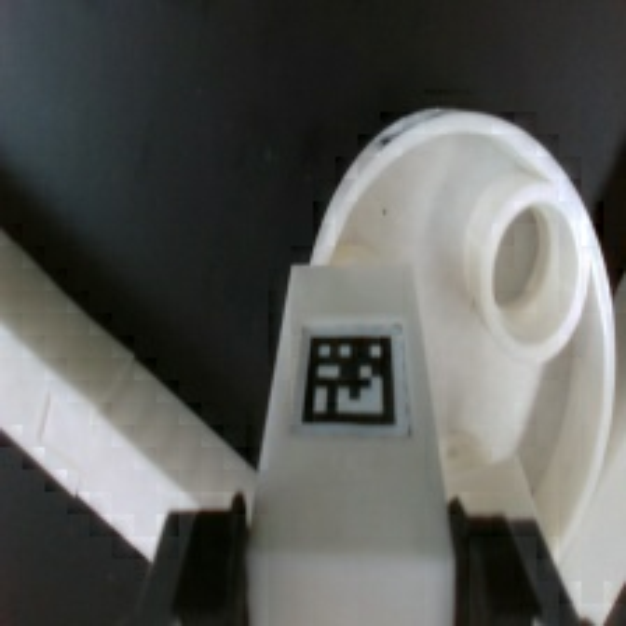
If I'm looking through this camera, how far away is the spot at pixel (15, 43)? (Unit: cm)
I'd say 15.9 centimeters.

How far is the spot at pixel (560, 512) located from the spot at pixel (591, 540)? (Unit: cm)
Around 1.0 centimeters.

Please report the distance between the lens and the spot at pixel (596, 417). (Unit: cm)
Looks like 14.4 centimeters.

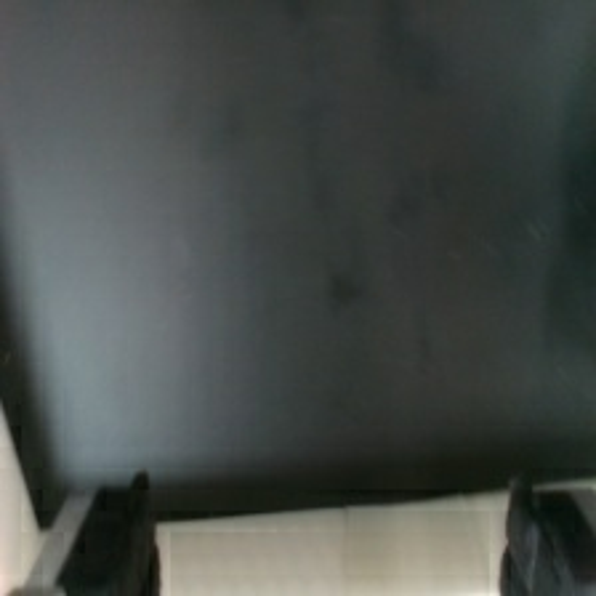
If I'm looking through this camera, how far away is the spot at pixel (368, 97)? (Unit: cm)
I'd say 14.4 centimeters.

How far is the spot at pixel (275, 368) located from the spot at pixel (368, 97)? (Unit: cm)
Around 7.2 centimeters.

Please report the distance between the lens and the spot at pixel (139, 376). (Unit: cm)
Looks like 18.1 centimeters.

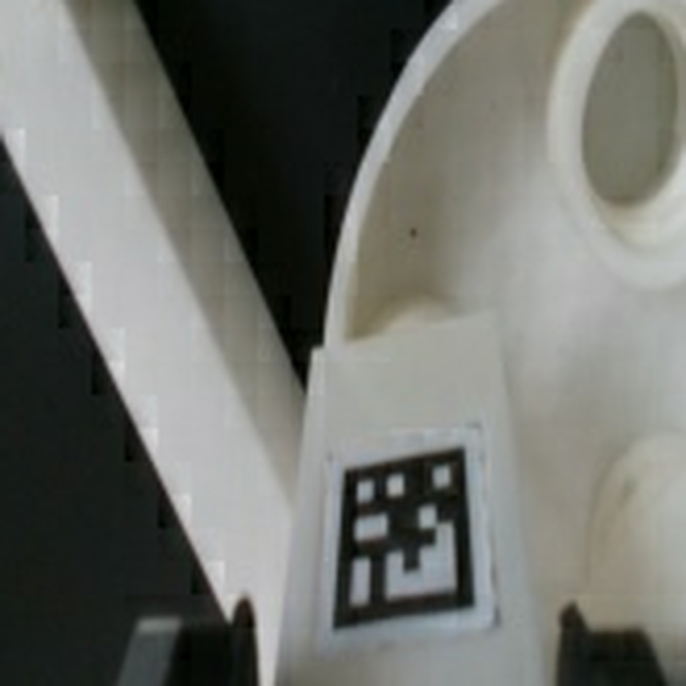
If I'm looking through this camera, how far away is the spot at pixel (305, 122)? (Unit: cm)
I'd say 15.3 centimeters.

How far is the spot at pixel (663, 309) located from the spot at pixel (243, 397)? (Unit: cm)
Around 9.1 centimeters.

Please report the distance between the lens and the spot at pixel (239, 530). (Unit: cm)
Looks like 13.9 centimeters.

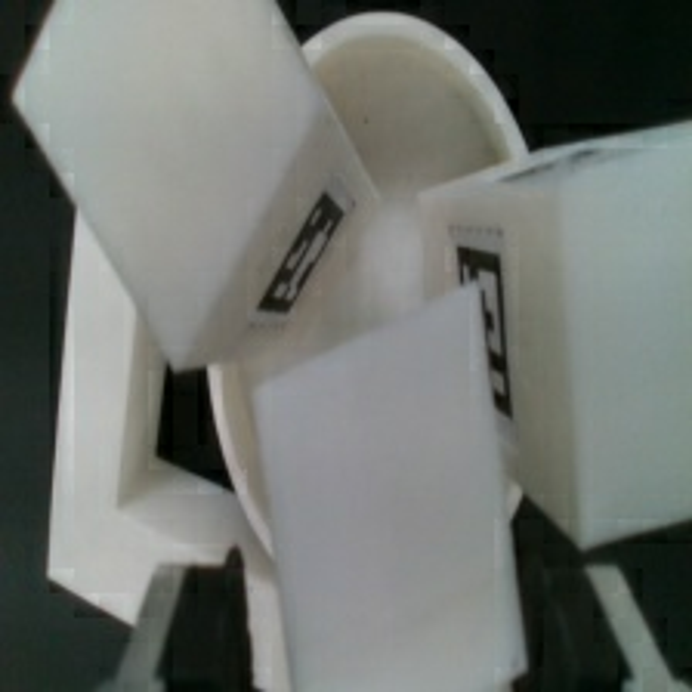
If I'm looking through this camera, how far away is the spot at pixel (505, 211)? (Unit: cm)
I'd say 9.1 centimeters.

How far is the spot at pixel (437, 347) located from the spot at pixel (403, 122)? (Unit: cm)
Around 8.8 centimeters.

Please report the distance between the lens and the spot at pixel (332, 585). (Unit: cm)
Looks like 7.4 centimeters.

